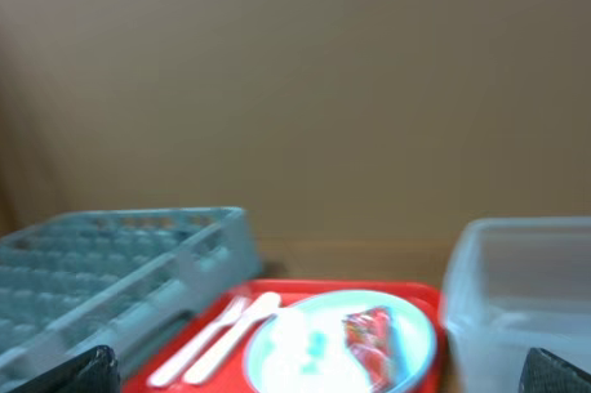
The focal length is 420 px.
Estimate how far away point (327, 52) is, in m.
0.599
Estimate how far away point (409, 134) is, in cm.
59.5
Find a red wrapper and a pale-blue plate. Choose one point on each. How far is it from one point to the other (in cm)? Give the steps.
Red wrapper: pixel (368, 325), depth ≈ 44.4 cm
Pale-blue plate: pixel (316, 387), depth ≈ 38.3 cm
Offset across the image ≈ 6.8 cm
Depth offset = 44.4 - 38.3 = 6.1 cm
Straight-line distance = √(offset across the image² + depth offset²) = √(6.8² + 6.1²) = 9.1 cm
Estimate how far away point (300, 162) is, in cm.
68.8
